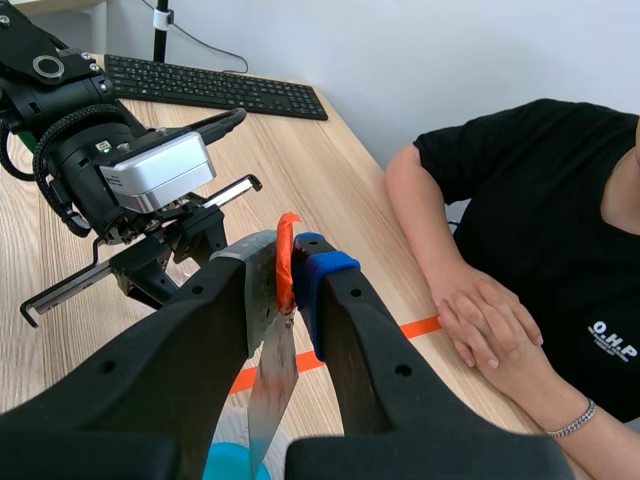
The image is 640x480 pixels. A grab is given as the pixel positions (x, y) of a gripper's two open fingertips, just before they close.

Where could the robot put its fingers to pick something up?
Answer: [[203, 229], [262, 196]]

